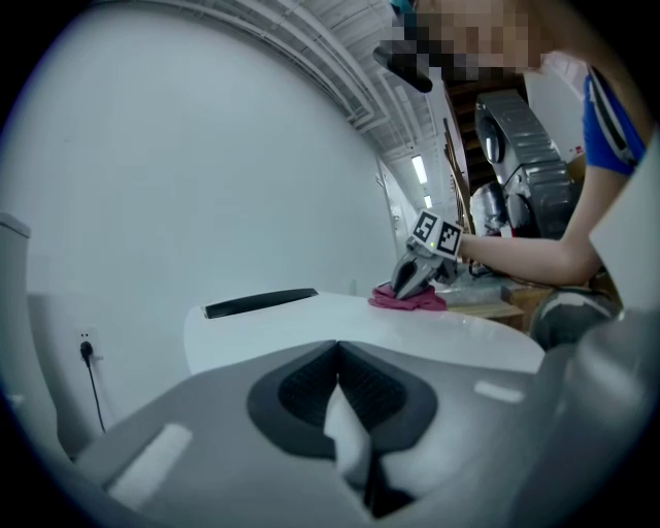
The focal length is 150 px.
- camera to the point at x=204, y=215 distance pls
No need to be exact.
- 454 millimetres
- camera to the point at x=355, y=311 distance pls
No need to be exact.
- 292 millimetres
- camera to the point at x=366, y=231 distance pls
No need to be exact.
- 1466 millimetres
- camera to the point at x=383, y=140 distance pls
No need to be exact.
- 2391 millimetres
